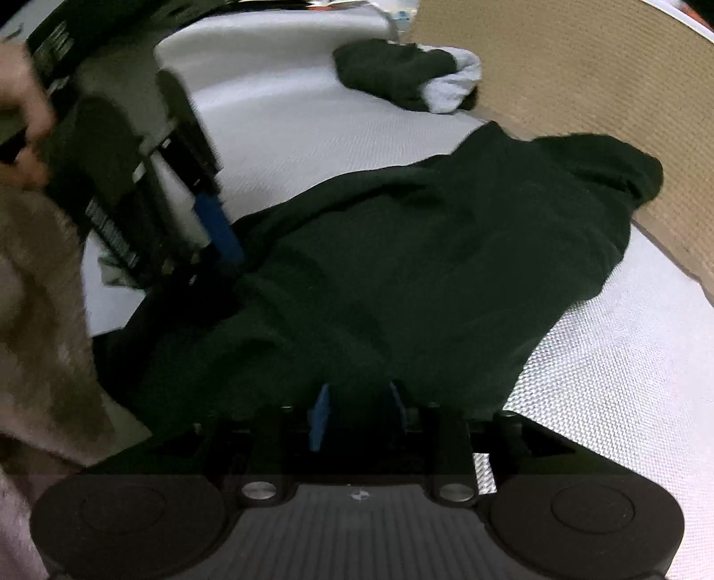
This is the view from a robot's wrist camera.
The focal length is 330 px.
Looking at this photo, what's the depth of pixel 93,493? 4.4 cm
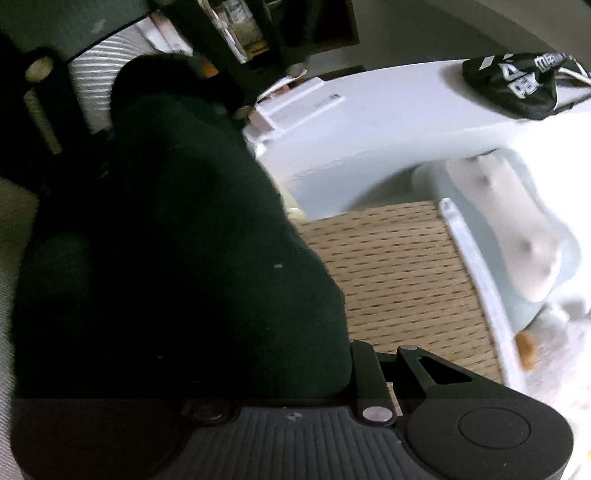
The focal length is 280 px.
Looking at this photo, what's the depth of pixel 492,99? 36.6 cm
